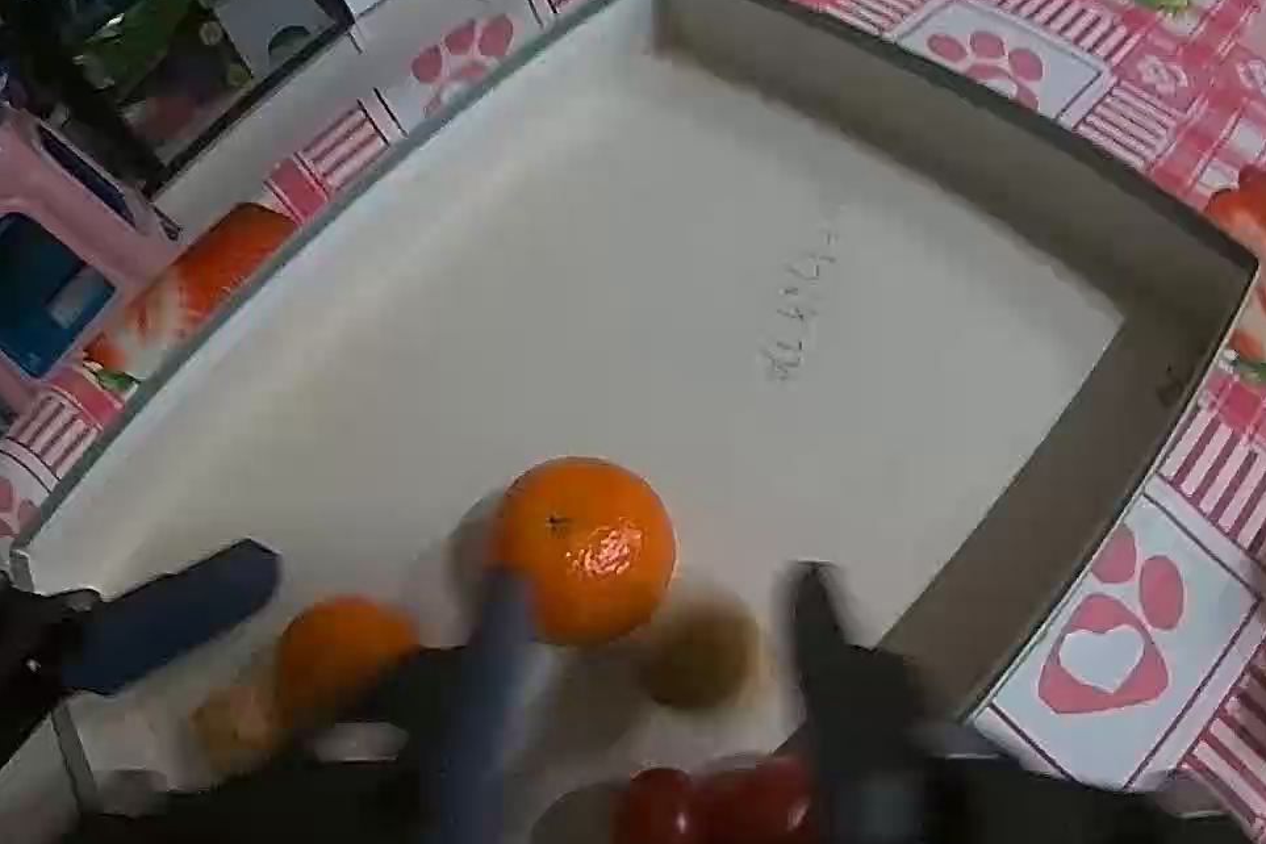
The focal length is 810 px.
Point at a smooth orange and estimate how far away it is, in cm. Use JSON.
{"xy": [588, 534], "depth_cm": 15.2}
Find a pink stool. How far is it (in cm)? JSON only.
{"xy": [17, 255], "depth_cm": 87.4}
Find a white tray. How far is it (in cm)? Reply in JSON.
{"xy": [719, 243], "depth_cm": 21.8}
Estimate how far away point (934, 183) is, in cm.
21.1
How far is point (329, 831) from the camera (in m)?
0.065
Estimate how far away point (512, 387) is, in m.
0.212
